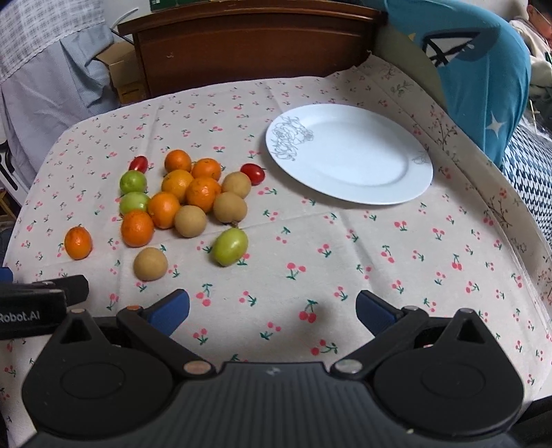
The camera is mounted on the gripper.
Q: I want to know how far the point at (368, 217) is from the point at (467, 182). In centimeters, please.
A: 14.3cm
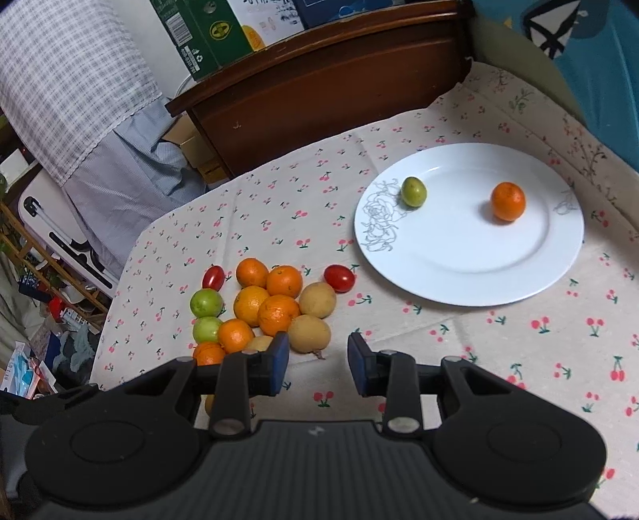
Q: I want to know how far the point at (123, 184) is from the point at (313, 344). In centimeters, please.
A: 62.9cm
